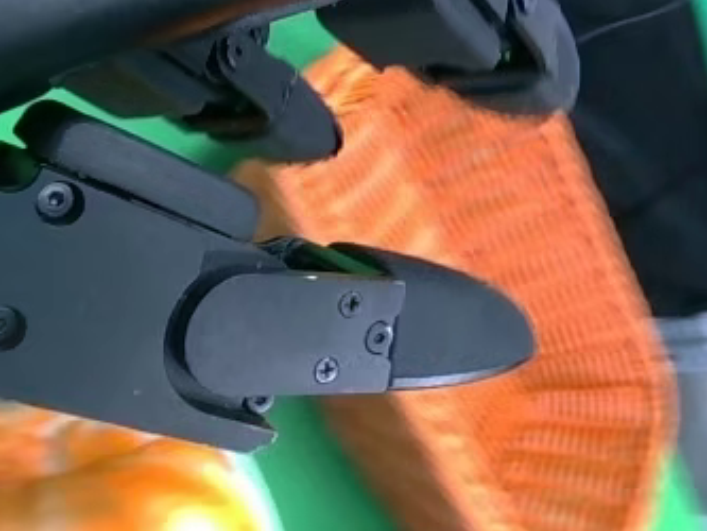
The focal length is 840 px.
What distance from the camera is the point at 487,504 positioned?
12.84 inches

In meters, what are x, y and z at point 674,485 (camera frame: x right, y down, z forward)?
(0.254, 0.173, 0.655)

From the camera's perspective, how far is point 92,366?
0.087 meters

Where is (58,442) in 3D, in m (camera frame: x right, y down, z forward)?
(-0.071, 0.042, 0.210)

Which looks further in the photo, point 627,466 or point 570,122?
point 570,122

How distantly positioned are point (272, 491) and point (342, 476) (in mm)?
43

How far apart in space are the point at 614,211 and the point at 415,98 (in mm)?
556

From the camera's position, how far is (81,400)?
0.286 feet

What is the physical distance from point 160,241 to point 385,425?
26.4 centimetres

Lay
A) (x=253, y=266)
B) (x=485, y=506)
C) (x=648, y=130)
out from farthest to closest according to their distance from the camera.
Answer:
(x=648, y=130), (x=485, y=506), (x=253, y=266)

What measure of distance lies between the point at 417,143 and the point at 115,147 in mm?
360

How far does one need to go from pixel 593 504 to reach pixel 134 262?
39.6cm

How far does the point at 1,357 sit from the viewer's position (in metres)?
0.081

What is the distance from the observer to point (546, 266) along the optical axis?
45.7cm

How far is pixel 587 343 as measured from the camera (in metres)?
0.473

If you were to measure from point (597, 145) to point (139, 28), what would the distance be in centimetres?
87.1

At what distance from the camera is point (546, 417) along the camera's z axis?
0.484 m

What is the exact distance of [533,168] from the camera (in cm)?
43.0

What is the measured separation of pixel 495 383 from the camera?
0.478 m

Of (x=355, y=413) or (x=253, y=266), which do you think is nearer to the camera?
(x=253, y=266)

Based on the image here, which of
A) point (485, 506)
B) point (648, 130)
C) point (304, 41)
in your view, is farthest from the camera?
point (648, 130)

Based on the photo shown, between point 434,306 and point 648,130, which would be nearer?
point 434,306

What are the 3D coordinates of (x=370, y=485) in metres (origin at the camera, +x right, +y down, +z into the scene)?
(0.009, 0.101, 0.397)
